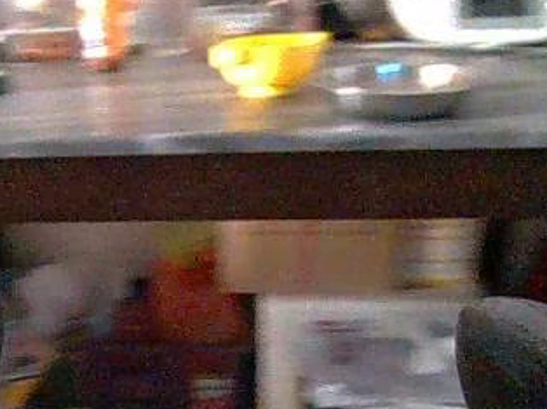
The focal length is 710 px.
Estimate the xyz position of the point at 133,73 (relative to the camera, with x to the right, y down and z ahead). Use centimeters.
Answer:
(-17.9, -16.5, 89.5)

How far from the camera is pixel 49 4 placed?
99.1 centimetres

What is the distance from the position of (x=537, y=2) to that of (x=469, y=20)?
0.296ft

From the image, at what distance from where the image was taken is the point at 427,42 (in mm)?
1021

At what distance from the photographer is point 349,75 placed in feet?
2.487

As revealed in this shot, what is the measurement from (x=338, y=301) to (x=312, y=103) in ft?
1.651

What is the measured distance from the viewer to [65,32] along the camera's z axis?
0.999 m

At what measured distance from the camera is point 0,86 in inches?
31.60

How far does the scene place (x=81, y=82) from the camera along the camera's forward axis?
86.1cm

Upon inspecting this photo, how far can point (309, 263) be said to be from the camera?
1.192m

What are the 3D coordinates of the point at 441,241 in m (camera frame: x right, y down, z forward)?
(0.280, 0.065, 1.221)

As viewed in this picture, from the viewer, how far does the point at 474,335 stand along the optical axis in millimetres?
100

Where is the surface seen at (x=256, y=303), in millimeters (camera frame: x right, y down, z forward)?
(-28, 172, 1194)

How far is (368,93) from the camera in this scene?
652 mm

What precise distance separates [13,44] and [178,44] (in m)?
0.241

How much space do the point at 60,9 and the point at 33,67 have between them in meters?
0.096

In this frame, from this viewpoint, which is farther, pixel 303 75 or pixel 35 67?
pixel 35 67

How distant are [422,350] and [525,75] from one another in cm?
44.7
